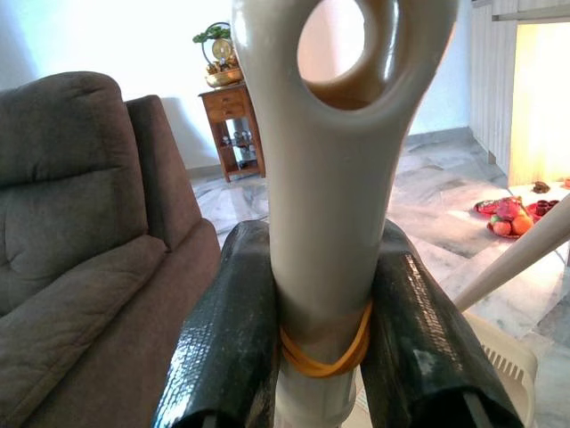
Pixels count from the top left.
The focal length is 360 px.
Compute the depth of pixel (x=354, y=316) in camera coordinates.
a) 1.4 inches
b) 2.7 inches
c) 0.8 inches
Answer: b) 2.7 inches
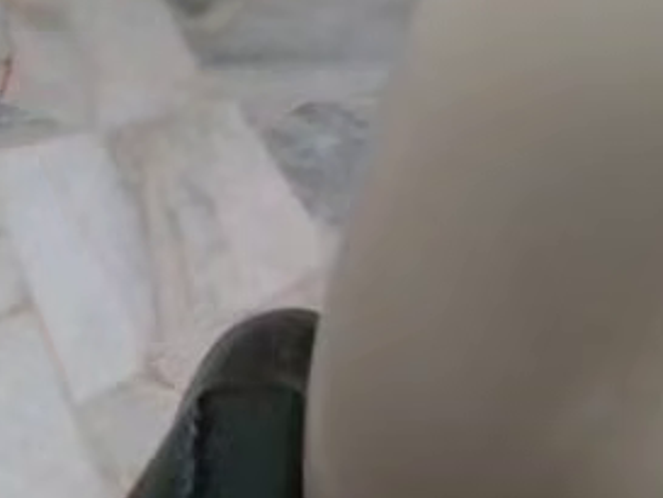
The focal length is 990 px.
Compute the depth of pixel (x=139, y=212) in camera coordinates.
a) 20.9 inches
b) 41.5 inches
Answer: b) 41.5 inches
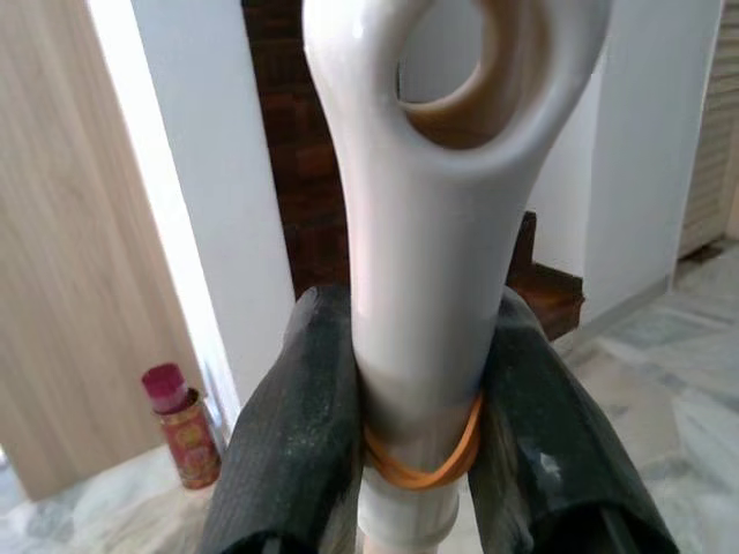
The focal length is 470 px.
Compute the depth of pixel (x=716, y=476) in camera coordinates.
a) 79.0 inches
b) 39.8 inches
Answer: b) 39.8 inches
